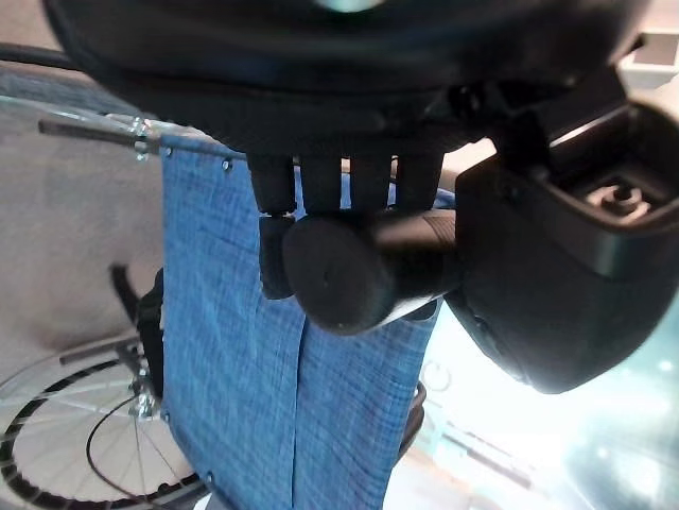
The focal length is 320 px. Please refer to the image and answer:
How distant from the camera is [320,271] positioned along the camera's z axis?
11.4cm

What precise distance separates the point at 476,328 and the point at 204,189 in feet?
1.26

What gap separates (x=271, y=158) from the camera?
11.8 centimetres

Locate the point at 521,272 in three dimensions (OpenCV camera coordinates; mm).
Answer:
(38, 2, 72)

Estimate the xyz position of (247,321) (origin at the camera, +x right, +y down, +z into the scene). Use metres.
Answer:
(-0.130, 0.068, 0.388)

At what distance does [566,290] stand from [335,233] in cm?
6.6

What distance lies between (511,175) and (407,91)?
0.03m

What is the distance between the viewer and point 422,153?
84mm

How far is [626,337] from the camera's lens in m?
0.06

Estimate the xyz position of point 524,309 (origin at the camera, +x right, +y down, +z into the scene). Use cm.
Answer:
(4.1, 1.1, 7.6)

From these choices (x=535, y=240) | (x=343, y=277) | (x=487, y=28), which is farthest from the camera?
(x=343, y=277)

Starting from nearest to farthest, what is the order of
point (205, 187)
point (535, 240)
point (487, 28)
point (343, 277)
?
point (487, 28)
point (535, 240)
point (343, 277)
point (205, 187)

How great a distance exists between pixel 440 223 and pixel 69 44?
0.342 ft

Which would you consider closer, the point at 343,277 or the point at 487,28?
the point at 487,28

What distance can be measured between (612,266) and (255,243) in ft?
1.06

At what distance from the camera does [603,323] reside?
6.0 centimetres

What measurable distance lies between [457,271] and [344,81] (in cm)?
7.7

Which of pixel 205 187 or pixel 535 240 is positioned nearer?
pixel 535 240

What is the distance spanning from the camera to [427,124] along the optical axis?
6.6cm

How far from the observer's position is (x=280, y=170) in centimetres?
12.2

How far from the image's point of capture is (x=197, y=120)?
0.06m

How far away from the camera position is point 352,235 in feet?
0.33

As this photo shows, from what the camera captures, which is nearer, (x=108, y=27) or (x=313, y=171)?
(x=108, y=27)
